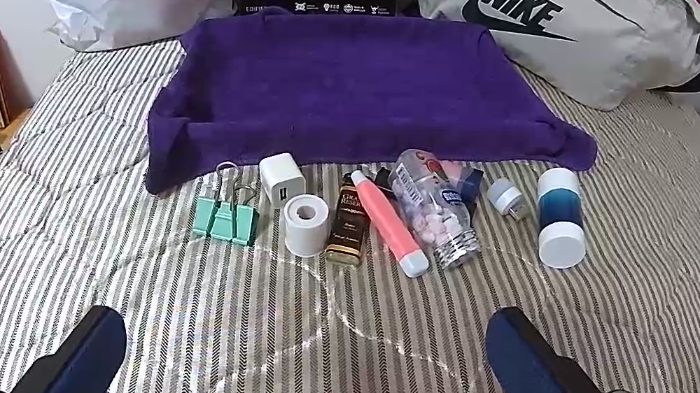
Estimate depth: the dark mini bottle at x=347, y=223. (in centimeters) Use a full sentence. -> From the viewpoint of this photo, the dark mini bottle at x=347, y=223 is 29.3 cm away.
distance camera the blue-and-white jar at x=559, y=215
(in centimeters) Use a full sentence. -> Along the camera's viewing axis, the blue-and-white jar at x=559, y=215 is 27.0 cm out.
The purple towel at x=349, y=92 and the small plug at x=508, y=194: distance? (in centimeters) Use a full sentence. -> The actual distance between the purple towel at x=349, y=92 and the small plug at x=508, y=194 is close to 18.6 cm.
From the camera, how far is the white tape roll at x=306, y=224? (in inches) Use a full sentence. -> From where the picture was taken, the white tape roll at x=306, y=224 is about 10.6 in away.
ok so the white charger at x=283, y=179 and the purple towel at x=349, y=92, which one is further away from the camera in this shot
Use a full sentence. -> In this photo, of the white charger at x=283, y=179 and the purple towel at x=349, y=92, the more distant one is the purple towel.
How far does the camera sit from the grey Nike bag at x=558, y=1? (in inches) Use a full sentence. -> In camera coordinates, the grey Nike bag at x=558, y=1 has a depth of 15.2 in.
